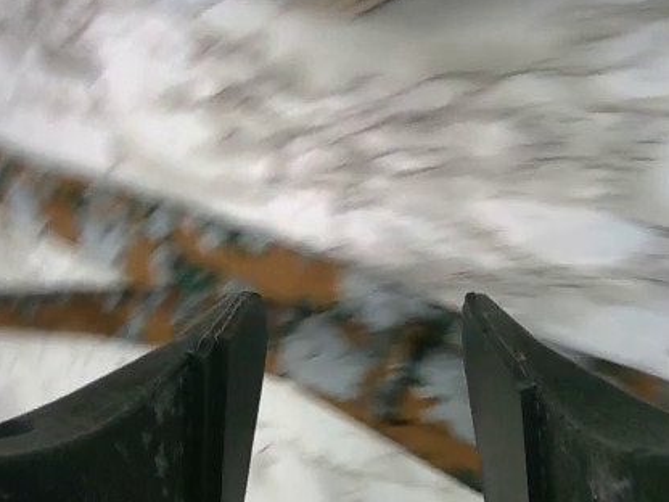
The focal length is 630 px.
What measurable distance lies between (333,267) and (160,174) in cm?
12.7

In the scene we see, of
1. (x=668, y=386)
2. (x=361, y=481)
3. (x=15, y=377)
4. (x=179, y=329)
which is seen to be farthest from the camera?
(x=15, y=377)

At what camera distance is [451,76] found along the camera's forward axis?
0.919 ft

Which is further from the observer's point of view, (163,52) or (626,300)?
(163,52)

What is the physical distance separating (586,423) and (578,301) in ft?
0.604

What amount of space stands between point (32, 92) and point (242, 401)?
0.380 metres

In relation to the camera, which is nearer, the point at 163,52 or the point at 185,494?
the point at 185,494

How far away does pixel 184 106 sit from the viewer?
14.17 inches

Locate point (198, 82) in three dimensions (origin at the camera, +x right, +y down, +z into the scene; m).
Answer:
(-0.076, -0.095, 0.357)

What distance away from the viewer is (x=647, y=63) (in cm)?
23.8

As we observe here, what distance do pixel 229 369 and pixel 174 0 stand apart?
15.6cm

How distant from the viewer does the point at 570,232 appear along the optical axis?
24.7 centimetres

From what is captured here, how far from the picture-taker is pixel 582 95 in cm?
25.0

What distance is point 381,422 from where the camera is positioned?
27.9 centimetres

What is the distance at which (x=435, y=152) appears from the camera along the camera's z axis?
0.919 feet

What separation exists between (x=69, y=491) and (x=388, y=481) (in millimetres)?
232

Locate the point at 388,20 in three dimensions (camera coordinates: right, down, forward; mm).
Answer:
(26, -112, 300)

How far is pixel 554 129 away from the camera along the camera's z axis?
25.4 centimetres

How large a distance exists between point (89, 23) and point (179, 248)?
0.175 meters

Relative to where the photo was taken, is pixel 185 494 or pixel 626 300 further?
pixel 626 300

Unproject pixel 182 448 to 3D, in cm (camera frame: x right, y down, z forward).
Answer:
(-2.1, 2.8, 9.2)

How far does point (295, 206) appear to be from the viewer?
0.315 m

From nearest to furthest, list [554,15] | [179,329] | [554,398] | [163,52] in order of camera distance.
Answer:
1. [554,398]
2. [554,15]
3. [179,329]
4. [163,52]
